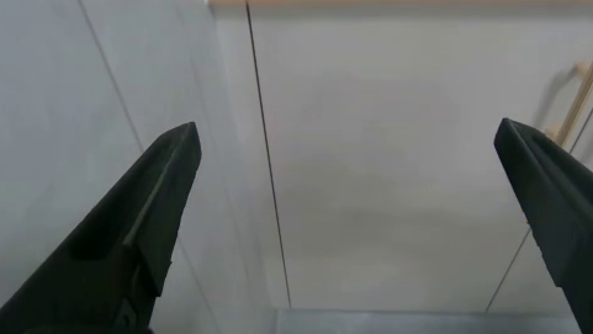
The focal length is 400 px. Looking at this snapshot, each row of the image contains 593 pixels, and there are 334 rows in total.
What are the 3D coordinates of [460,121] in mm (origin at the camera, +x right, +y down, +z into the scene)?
(190, -52, 448)

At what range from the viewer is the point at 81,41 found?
0.688 feet

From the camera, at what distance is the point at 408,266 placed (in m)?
0.723

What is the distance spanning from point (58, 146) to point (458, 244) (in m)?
0.622

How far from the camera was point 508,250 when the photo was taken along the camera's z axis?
66.3 centimetres

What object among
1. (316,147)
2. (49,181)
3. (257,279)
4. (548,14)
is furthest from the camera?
(257,279)

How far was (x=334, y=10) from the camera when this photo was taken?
36.0cm

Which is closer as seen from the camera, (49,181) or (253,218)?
(49,181)

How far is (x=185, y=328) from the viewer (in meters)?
0.380

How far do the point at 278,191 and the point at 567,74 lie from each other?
14.66 inches

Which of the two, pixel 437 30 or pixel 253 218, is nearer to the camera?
pixel 437 30

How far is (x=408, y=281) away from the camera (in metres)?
0.771

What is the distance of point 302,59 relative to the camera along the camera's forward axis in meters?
0.402

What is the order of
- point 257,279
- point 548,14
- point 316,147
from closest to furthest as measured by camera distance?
point 548,14 < point 316,147 < point 257,279

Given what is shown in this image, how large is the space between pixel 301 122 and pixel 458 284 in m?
0.522

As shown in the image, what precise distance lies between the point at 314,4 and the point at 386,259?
0.489 meters

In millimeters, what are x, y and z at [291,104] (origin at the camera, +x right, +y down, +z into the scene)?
(-4, -70, 444)

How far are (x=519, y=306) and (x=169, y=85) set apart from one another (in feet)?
2.847

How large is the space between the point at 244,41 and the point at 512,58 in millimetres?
268

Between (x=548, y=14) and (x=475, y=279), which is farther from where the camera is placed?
(x=475, y=279)

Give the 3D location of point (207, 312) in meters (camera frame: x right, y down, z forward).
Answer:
(-0.093, 0.154, 0.434)

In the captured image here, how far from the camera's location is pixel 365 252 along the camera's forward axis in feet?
2.245

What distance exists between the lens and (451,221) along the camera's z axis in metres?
0.603
